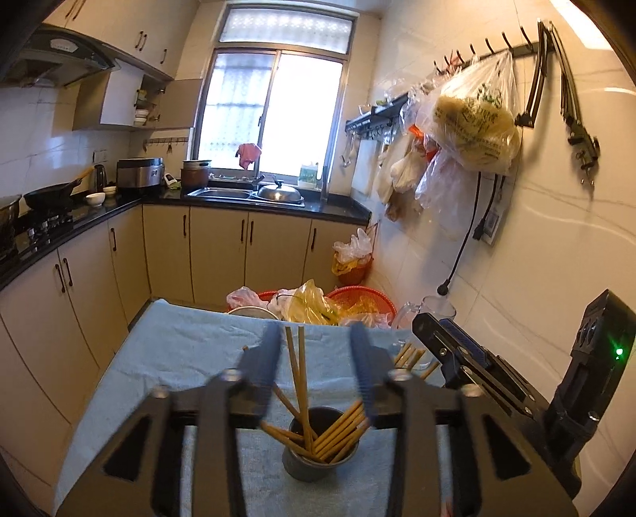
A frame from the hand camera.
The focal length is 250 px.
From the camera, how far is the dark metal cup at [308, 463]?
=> 19.5 centimeters
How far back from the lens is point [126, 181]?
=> 110.2 centimeters
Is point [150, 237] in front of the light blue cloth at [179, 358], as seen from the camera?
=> No
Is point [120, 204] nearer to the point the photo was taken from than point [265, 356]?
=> No
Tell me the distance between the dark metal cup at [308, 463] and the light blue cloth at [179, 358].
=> 31.1 centimeters
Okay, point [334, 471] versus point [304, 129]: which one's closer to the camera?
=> Point [334, 471]
